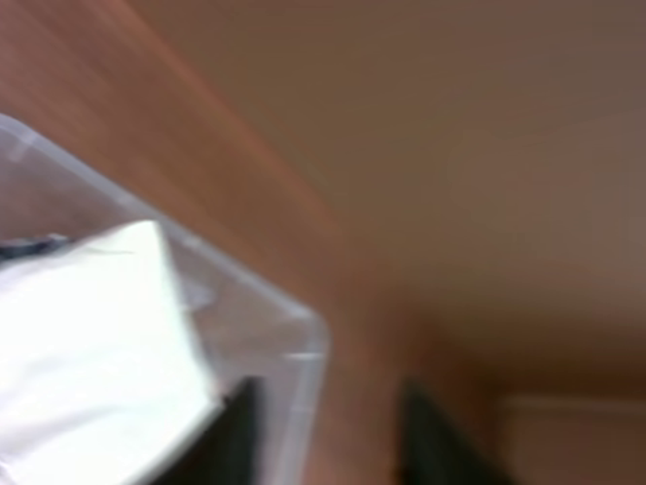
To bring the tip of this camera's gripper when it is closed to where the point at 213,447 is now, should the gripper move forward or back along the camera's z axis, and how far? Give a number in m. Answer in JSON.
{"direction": "back", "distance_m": 0.031}

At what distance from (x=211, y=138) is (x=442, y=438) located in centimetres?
50.3

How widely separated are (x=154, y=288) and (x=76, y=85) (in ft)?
0.843

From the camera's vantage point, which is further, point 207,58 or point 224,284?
point 207,58

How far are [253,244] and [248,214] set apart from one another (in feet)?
0.122

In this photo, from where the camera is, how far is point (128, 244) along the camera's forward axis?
264 mm

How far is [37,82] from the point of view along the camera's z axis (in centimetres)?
38.8

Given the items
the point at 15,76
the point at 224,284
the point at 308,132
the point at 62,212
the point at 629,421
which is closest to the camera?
the point at 62,212

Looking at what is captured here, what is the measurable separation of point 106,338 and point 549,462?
0.903 m

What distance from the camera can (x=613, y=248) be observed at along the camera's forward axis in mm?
523

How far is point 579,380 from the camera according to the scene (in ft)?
2.599

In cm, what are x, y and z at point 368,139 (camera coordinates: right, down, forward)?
(5.2, -11.8, 50.0)

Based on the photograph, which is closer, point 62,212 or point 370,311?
point 62,212

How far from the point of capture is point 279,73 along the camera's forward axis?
1.532 ft

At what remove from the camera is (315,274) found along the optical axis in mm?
597

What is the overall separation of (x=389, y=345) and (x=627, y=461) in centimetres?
51.9

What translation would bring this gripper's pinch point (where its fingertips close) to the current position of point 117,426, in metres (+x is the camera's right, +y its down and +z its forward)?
(-0.118, 0.071, 0.155)

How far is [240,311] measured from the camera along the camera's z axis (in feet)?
1.215

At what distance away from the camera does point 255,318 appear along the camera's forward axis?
375mm

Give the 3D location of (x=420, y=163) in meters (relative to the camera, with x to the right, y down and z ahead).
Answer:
(0.113, -0.091, 0.504)

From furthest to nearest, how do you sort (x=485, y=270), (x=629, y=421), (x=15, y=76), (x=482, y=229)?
(x=629, y=421)
(x=485, y=270)
(x=482, y=229)
(x=15, y=76)

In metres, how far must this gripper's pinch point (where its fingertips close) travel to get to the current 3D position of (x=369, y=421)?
0.550

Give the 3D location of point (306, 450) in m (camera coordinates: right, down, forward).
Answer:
(-0.019, 0.240, 0.503)

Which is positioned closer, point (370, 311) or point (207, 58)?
point (207, 58)

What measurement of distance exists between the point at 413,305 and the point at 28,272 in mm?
605

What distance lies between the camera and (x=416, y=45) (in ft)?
1.306

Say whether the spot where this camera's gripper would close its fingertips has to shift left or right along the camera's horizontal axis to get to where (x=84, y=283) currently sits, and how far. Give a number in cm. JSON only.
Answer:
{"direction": "left", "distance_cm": 13.1}
